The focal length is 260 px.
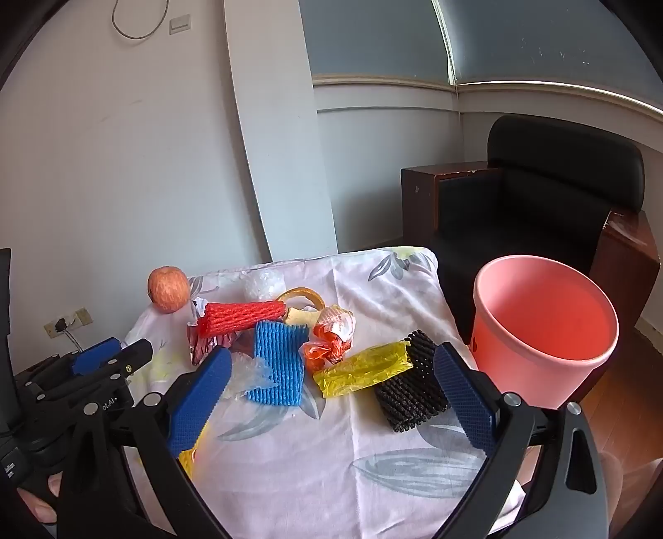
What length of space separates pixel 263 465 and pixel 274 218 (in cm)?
84.3

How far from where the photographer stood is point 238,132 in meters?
0.809

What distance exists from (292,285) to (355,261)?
0.359ft

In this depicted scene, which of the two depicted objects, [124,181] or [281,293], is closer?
[281,293]

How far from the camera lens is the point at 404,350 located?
0.643 feet

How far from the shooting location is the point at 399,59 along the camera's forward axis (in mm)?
950

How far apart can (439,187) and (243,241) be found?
0.777 m

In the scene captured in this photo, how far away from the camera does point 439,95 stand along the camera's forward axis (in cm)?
110.1

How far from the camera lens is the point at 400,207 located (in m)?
1.377

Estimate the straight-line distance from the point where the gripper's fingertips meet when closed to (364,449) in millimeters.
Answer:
121

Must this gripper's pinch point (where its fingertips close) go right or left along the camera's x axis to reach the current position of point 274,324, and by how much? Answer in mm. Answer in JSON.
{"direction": "left", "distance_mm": 64}

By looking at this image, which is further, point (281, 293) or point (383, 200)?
point (383, 200)

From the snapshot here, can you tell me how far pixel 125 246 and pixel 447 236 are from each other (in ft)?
4.106

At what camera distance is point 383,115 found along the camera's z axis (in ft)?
3.577

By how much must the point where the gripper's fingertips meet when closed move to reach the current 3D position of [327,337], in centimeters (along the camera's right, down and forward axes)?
(-0.6, 2.2, 10.2)

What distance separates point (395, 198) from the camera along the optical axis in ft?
4.386

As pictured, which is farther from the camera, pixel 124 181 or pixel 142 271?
pixel 142 271

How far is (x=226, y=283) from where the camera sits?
1.426ft

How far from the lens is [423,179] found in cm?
78.6

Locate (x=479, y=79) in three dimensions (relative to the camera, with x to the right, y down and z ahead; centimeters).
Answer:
(83.2, -110.0, 94.7)

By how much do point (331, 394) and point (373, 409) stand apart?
0.042m

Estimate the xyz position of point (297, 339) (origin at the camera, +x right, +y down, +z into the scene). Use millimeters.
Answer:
(-38, 70, 263)

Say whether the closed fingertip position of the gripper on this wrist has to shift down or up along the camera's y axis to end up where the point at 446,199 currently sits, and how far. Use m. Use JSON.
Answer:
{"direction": "up", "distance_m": 0.290}

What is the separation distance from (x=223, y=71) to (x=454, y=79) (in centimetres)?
130.5

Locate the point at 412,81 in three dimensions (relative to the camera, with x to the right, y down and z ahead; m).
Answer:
(0.413, -0.998, 1.000)

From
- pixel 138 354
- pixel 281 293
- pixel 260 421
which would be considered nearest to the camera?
pixel 138 354

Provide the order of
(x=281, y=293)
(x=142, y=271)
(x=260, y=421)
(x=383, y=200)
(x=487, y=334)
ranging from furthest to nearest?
(x=383, y=200) → (x=142, y=271) → (x=281, y=293) → (x=487, y=334) → (x=260, y=421)
